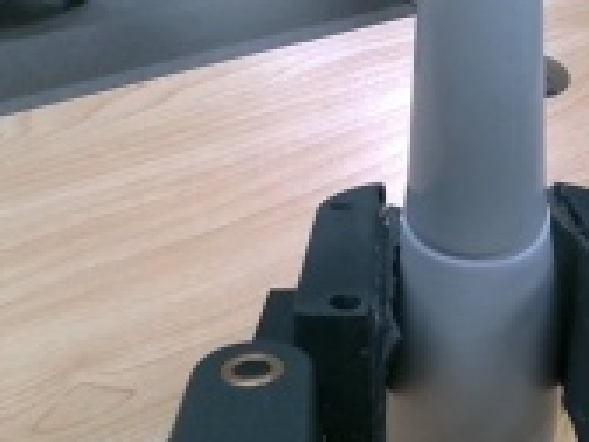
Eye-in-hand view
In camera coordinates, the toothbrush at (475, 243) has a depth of 87 millimeters.
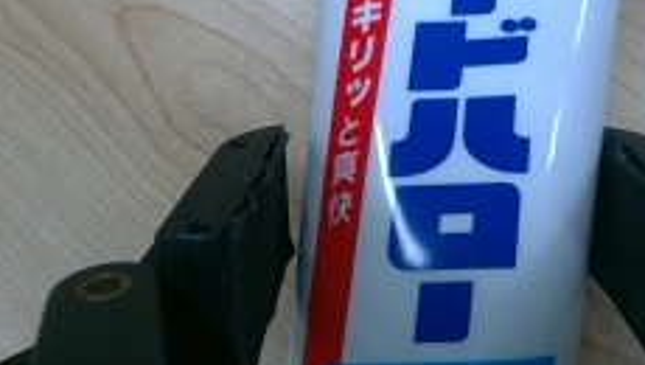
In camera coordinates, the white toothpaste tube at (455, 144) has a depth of 91 millimeters.
